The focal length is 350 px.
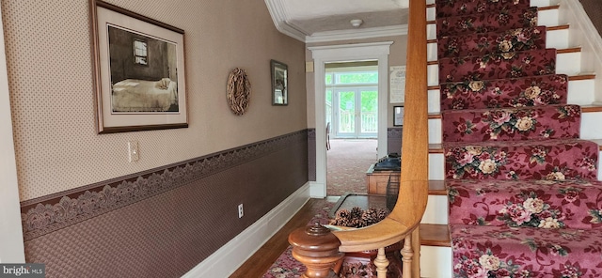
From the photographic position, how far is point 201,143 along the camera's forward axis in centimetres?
244

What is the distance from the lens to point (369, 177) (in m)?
2.98

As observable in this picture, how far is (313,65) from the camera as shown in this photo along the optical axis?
4.79 m

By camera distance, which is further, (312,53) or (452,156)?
(312,53)

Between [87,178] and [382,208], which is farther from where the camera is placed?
[382,208]

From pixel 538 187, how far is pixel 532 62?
1.09 meters

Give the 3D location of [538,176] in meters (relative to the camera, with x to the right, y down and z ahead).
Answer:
(1.18, 0.18, 1.76)

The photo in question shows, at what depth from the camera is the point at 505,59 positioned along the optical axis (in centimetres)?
235

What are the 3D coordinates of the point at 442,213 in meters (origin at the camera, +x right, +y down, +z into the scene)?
(0.66, 0.35, 1.66)

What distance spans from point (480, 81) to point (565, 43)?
2.45ft

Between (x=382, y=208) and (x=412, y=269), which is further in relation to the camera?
(x=382, y=208)

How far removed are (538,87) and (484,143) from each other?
54 centimetres

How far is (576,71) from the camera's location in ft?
7.42

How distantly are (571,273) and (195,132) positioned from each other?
2.07m

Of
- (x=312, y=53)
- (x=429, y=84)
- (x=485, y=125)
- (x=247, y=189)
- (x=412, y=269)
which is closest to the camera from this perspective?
(x=412, y=269)

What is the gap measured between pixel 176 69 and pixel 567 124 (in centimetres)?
223

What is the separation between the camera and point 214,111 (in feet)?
8.48

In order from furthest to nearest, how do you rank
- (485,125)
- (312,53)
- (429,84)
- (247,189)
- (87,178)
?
(312,53)
(247,189)
(429,84)
(485,125)
(87,178)

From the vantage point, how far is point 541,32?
244cm

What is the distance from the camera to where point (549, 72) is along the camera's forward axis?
228cm

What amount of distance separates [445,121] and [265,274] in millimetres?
1730

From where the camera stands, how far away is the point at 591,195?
1520 millimetres

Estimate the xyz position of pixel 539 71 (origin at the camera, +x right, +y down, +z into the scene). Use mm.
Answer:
(1543, -435, 2293)
